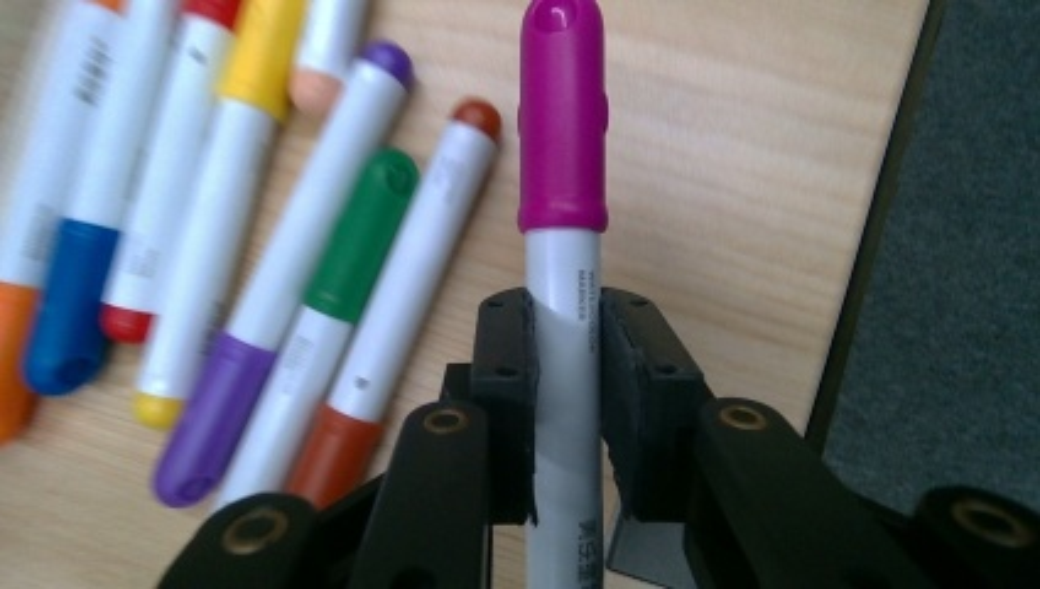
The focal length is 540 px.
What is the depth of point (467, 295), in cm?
15.1
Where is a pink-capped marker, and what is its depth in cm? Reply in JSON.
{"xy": [560, 217], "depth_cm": 9.4}
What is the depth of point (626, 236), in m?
0.151
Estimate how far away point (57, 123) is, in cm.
14.5
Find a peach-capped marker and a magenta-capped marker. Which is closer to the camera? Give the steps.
Peach-capped marker: at (329, 467), depth ≈ 13.6 cm
Magenta-capped marker: at (565, 109), depth ≈ 9.4 cm
Depths: 9.4 < 13.6
Closer to the camera: magenta-capped marker
